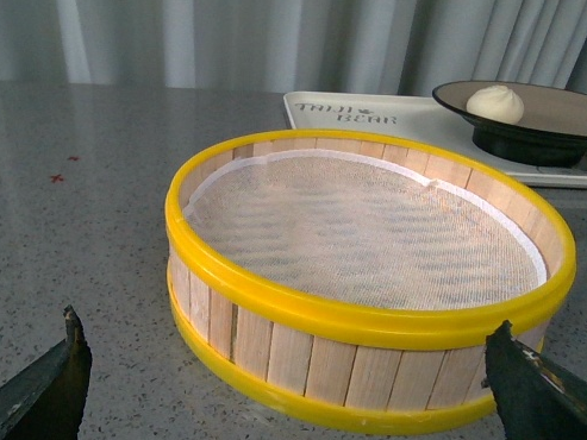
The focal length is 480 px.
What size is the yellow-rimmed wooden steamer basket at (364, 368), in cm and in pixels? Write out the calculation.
Real span ≈ 17.0 cm
Opposite edges: (171, 245), (550, 317)
Span in the image = √((550 − 171)² + (317 − 245)²) = 386 px
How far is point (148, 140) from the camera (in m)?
0.520
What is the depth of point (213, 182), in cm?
31.8
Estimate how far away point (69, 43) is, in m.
0.677
